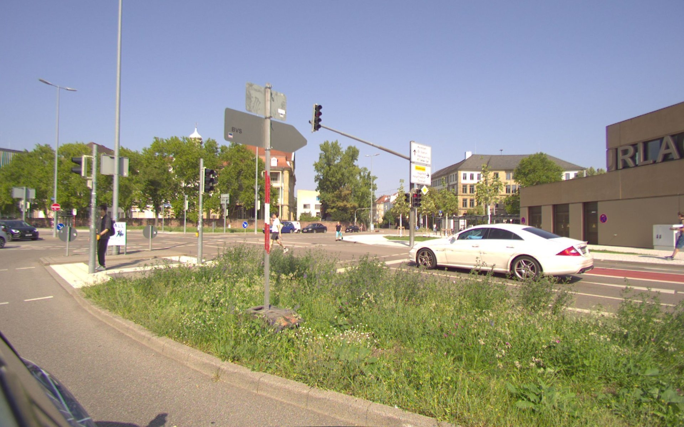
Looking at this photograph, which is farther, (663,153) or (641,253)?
(663,153)

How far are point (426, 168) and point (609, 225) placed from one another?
1219 centimetres

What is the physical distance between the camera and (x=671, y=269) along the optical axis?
11.2 metres

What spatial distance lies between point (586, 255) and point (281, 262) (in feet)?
22.5

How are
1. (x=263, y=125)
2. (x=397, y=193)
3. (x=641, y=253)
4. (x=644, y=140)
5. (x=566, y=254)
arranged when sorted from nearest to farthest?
(x=263, y=125), (x=566, y=254), (x=641, y=253), (x=644, y=140), (x=397, y=193)

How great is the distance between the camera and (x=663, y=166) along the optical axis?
19045 millimetres

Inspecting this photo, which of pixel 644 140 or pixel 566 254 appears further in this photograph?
pixel 644 140

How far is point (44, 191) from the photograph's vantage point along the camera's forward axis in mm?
72370

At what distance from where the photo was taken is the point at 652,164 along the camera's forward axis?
19.7 meters

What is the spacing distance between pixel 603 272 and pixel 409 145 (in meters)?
12.7

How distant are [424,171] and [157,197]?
158 ft

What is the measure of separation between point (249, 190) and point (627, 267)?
67551mm

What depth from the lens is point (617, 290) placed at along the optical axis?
7.63 metres

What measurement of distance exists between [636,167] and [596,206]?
12.3 feet

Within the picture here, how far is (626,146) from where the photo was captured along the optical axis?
70.1ft

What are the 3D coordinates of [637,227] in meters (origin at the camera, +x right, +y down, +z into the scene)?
(17.47, 0.85, 20.63)

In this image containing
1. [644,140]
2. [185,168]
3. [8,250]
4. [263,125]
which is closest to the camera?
[263,125]

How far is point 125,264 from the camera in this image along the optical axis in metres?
12.0

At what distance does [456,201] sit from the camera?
30.6 meters

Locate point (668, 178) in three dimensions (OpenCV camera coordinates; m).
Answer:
(17.65, -1.74, 18.94)

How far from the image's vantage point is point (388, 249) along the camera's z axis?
19.3 m

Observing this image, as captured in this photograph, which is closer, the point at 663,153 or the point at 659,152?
the point at 663,153

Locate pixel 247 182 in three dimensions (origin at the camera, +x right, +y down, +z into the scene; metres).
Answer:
(-18.12, -6.01, 72.18)
